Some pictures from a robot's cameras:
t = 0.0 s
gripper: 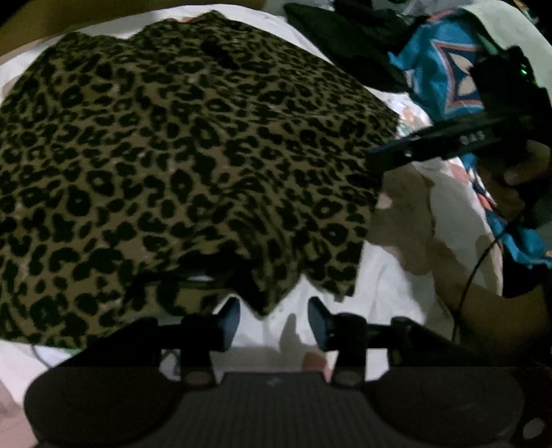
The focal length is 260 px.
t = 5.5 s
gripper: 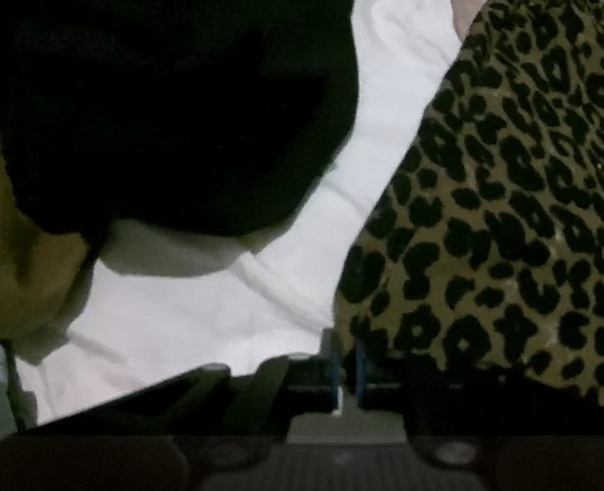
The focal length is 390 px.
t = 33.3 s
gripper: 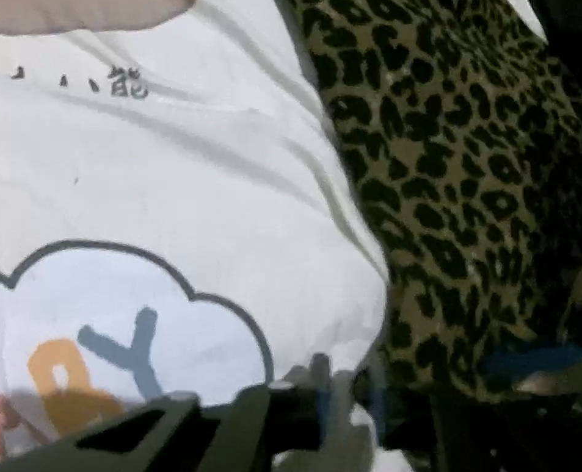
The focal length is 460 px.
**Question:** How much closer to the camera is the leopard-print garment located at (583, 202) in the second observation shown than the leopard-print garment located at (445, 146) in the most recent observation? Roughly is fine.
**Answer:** 4 in

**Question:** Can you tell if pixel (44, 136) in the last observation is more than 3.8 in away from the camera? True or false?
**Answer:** True

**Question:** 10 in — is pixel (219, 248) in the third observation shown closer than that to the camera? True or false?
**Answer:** True

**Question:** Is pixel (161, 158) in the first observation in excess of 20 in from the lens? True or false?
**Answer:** False

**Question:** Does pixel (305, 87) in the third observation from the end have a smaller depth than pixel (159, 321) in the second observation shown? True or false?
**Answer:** False

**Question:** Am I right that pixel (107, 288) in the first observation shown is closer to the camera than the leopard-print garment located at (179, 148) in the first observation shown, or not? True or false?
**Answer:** True

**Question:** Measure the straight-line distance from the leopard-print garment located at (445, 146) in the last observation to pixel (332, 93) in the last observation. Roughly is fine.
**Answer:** 3 in

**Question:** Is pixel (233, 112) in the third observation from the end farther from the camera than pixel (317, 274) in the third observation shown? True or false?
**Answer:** True

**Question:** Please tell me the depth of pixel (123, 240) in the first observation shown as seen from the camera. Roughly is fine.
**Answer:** 7 in

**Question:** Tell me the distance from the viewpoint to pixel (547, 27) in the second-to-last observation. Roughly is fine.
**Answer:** 8 in

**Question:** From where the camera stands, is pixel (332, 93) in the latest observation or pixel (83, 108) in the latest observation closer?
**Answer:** Pixel (83, 108) in the latest observation

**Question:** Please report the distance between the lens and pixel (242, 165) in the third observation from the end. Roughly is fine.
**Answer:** 9 in

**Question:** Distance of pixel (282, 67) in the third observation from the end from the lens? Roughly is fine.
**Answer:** 13 in

